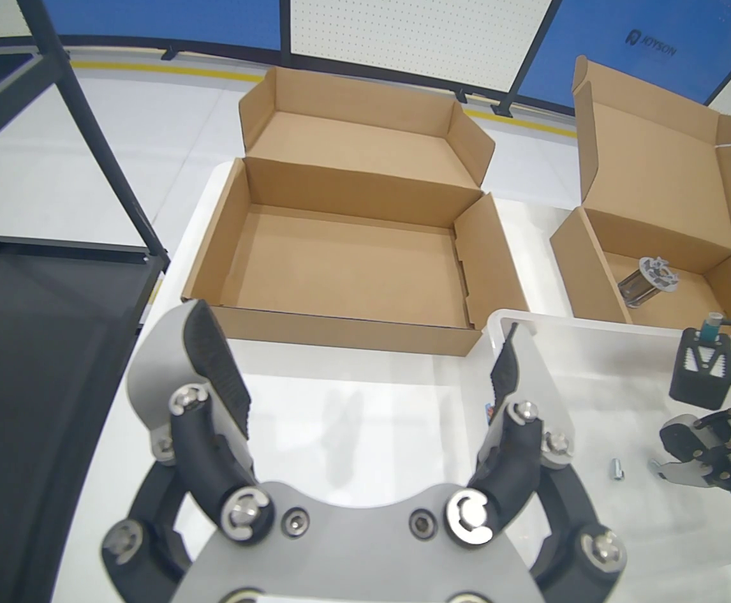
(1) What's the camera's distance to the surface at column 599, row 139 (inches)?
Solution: roughly 17.9 in
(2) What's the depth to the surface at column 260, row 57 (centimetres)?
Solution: roughly 167.7 cm
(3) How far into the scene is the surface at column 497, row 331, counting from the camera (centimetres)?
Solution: roughly 25.9 cm
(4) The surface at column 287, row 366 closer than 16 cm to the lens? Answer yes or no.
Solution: no
